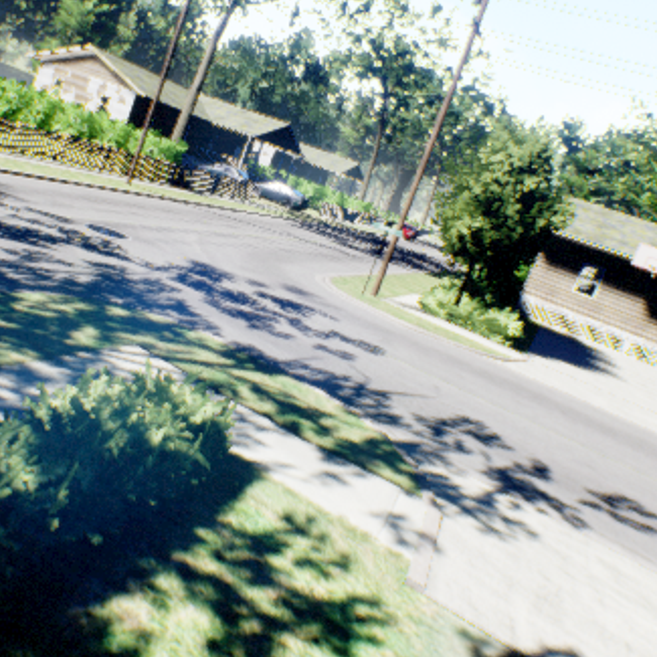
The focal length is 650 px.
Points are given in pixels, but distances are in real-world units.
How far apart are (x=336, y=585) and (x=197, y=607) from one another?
54.2 inches

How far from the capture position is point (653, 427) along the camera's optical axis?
17671 millimetres

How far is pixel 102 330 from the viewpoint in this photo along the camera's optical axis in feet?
29.0

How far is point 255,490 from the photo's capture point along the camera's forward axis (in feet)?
21.6

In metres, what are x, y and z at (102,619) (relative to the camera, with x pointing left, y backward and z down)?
(1.47, -4.35, 1.83)

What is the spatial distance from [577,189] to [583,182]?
851 mm

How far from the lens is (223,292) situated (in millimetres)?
14185

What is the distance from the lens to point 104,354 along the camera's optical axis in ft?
26.5

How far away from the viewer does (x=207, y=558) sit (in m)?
5.37

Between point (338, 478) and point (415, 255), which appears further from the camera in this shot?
point (415, 255)

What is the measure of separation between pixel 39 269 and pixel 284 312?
18.3 ft

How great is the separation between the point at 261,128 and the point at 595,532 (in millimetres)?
50815

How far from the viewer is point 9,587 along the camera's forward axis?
3.96m

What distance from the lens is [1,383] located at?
20.9 feet

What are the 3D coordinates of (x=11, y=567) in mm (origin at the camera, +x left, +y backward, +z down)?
(1876, -3879, 1374)

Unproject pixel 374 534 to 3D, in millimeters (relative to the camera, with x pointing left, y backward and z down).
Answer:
(-402, -6646, 1913)

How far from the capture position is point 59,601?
4.33 meters

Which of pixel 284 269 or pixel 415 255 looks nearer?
pixel 284 269

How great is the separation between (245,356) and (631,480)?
7.14 meters

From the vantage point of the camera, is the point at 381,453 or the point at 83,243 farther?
the point at 83,243

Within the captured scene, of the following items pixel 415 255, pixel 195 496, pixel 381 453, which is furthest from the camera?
pixel 415 255

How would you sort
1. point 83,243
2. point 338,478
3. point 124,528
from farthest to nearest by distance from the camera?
point 83,243, point 338,478, point 124,528

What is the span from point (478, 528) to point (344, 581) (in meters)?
2.43
